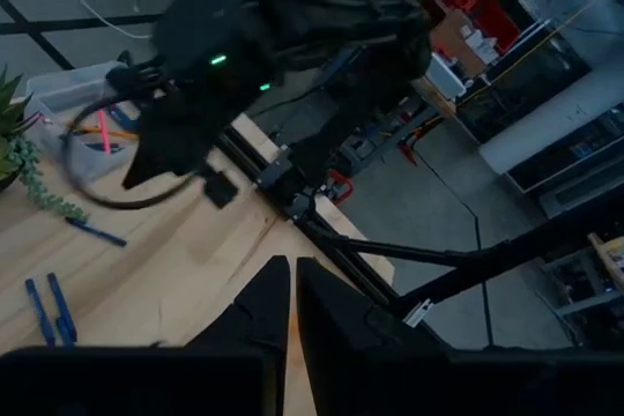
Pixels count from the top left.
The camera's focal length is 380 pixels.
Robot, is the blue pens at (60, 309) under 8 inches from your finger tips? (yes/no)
No
